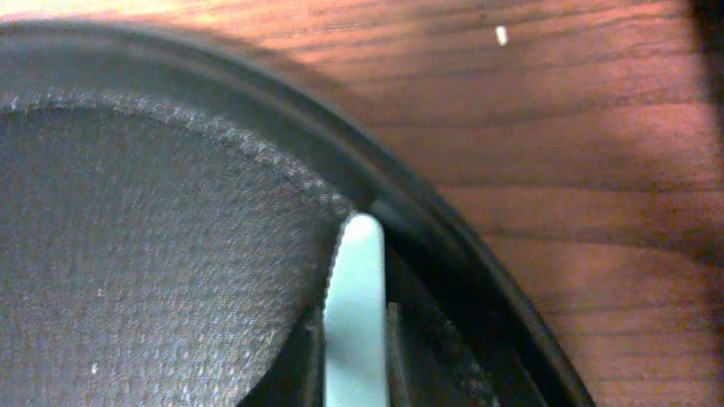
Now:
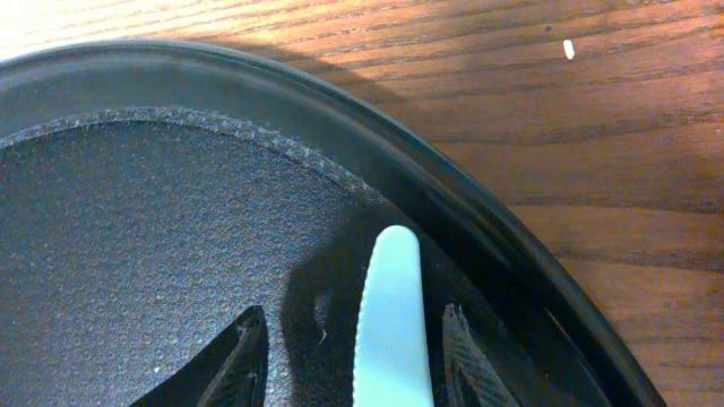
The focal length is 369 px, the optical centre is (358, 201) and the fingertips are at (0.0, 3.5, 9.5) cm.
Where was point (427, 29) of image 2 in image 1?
[367, 16]
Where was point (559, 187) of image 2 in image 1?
[491, 169]
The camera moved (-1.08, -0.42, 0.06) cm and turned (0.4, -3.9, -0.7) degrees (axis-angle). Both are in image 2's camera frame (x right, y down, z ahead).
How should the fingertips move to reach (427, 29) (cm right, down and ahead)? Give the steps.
Same point in image 1: (367, 16)
Lens distortion: small
Without the rotation = (367, 16) rotated by (-0.4, 3.9, 0.7) degrees = (394, 19)
Parallax in x = 394 − 427 = -33 px
Pixels from centre = 394 − 358 = 36 px
Depth = (focal length × move right − pixels from centre × move ahead) / parallax = (369 × (-1.08) − 36 × 0.06) / (-33) = (-398.52 − 2.16) / (-33) = -400.68 / (-33) = 12.1 cm
Right of the camera = (x − centre x) × depth / focal length = (427 − 358) × 12.1 / 369 = 2.3 cm
Down from the camera = (y − centre y) × depth / focal length = (29 − 201) × 12.1 / 369 = -5.6 cm
Offset = (right, down, depth) − fingertips = (2.3, -5.6, 12.1) − (0.0, 3.5, 9.5) = (2.3, -9.1, 2.6) cm
Would closing now pinch that exact spot? no
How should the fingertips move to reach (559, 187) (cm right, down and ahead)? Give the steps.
Same point in image 1: (491, 169)
Lens distortion: small
Without the rotation = (491, 169) rotated by (-0.4, 3.9, 0.7) degrees = (520, 173)
Parallax in x = 520 − 559 = -39 px
Pixels from centre = 520 − 358 = 162 px
Depth = (focal length × move right − pixels from centre × move ahead) / parallax = (369 × (-1.08) − 162 × 0.06) / (-39) = (-398.52 − 9.72) / (-39) = -408.24 / (-39) = 10.5 cm
Right of the camera = (x − centre x) × depth / focal length = (559 − 358) × 10.5 / 369 = 5.7 cm
Down from the camera = (y − centre y) × depth / focal length = (187 − 201) × 10.5 / 369 = -0.4 cm
Offset = (right, down, depth) − fingertips = (5.7, -0.4, 10.5) − (0.0, 3.5, 9.5) = (5.7, -3.9, 1.0) cm
Would closing now pinch that exact spot? no
